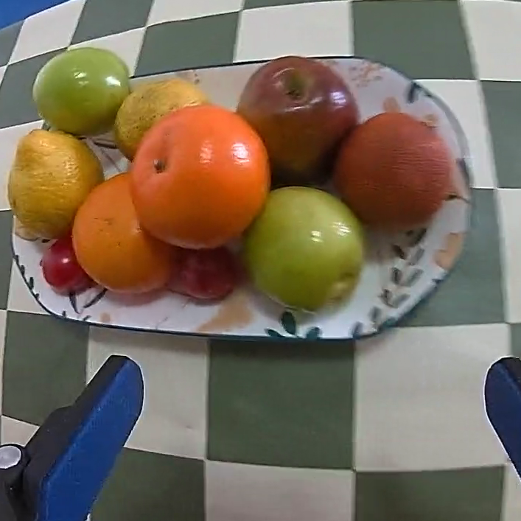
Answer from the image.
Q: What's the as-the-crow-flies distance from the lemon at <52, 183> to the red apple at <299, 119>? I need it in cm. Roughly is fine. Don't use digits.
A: thirteen centimetres
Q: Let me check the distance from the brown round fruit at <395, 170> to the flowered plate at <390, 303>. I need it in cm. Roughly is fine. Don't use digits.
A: six centimetres
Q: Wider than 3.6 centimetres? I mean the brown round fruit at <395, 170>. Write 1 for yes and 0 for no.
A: 1
